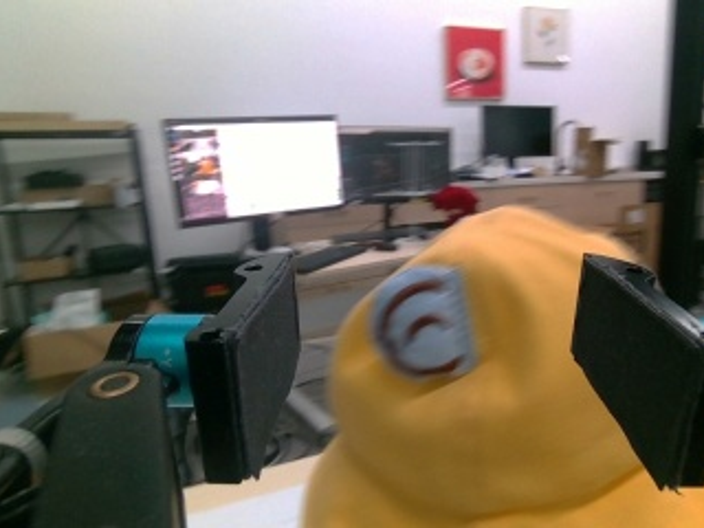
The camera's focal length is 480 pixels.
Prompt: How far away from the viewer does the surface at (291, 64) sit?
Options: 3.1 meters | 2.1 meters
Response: 3.1 meters

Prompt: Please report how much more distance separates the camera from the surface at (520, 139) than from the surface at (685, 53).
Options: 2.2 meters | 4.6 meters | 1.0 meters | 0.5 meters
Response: 2.2 meters

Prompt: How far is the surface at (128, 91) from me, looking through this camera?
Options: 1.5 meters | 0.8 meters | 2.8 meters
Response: 2.8 meters

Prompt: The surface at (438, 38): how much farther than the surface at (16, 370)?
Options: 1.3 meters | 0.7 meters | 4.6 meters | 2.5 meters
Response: 0.7 meters

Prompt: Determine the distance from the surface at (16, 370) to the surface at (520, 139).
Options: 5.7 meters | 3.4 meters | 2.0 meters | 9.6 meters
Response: 3.4 meters

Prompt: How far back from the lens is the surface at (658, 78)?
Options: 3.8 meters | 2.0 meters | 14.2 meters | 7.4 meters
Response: 3.8 meters

